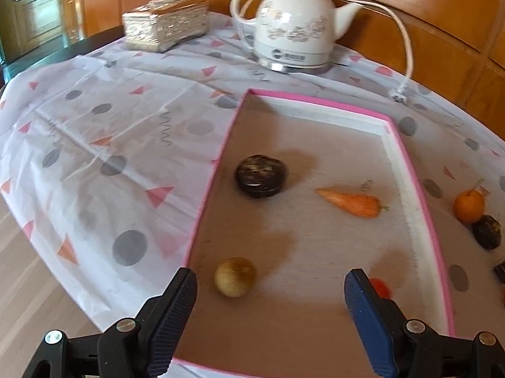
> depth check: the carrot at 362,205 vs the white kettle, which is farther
the white kettle
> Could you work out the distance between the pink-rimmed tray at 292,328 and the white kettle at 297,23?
approximately 425 millimetres
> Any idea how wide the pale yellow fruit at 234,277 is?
approximately 26 millimetres
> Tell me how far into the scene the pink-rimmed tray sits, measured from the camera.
approximately 164 millimetres
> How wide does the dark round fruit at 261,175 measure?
approximately 42 millimetres
